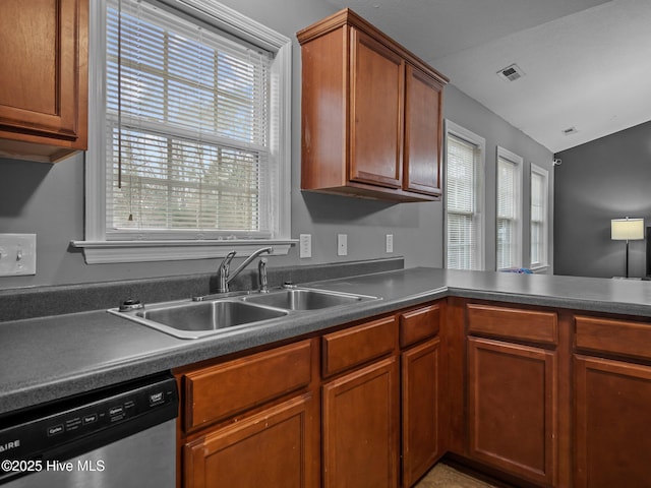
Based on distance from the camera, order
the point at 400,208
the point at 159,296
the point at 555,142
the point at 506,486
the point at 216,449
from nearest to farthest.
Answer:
the point at 216,449 → the point at 159,296 → the point at 506,486 → the point at 400,208 → the point at 555,142

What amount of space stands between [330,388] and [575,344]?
1.05 metres

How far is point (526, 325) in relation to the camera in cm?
176

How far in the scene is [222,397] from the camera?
1027 millimetres

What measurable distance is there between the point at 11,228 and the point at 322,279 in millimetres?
1402

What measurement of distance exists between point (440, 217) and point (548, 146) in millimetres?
3756

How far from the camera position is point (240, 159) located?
6.50 feet

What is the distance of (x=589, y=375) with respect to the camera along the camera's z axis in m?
1.63

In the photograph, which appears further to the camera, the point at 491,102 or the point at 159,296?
the point at 491,102

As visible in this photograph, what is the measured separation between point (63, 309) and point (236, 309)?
1.92 feet

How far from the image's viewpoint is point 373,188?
6.98 feet

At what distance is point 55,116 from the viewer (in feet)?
3.25

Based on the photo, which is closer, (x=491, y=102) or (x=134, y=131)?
(x=134, y=131)

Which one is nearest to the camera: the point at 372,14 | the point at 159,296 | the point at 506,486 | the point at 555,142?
the point at 159,296

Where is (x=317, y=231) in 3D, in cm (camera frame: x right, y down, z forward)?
(-4, -7, 229)

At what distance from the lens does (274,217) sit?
2078mm

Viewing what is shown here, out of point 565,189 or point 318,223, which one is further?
point 565,189

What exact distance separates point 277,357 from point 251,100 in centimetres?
137

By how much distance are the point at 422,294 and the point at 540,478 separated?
94 cm

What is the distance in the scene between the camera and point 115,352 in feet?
2.99

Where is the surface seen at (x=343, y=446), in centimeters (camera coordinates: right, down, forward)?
(6, 69, 138)

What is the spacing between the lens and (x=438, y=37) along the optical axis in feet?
8.73

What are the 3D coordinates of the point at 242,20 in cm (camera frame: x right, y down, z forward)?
(-39, -104, 188)
